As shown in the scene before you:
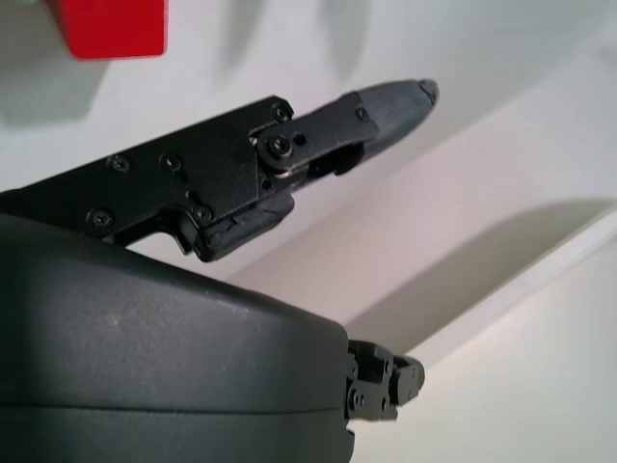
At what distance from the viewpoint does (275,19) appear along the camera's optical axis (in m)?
0.29

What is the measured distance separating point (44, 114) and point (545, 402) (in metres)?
0.88

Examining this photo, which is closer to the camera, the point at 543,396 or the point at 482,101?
the point at 482,101

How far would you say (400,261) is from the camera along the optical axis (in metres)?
0.81

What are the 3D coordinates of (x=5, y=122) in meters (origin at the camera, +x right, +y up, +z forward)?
(-0.196, 0.069, 0.236)

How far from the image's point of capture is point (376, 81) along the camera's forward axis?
415mm

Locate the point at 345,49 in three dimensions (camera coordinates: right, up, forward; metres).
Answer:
(0.027, 0.170, 0.352)

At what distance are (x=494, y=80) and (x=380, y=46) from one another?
0.928 feet

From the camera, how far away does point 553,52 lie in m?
0.59

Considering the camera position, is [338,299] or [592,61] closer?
[338,299]

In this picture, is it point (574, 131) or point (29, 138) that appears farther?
point (574, 131)

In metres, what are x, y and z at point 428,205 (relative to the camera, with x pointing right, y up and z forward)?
(0.248, 0.059, 0.842)

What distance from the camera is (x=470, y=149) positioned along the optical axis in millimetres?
882

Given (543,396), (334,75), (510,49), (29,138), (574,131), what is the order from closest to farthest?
1. (29,138)
2. (334,75)
3. (510,49)
4. (543,396)
5. (574,131)

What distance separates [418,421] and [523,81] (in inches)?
24.66

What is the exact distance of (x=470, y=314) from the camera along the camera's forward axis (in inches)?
24.14

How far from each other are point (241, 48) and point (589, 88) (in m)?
1.01

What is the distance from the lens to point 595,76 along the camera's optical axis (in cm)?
95.0

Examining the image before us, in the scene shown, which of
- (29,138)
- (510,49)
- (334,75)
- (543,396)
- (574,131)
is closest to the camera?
(29,138)

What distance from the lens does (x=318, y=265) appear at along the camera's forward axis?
0.78m

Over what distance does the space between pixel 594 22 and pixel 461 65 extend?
285mm

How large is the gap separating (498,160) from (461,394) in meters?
0.53

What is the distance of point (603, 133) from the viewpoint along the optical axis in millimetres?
907
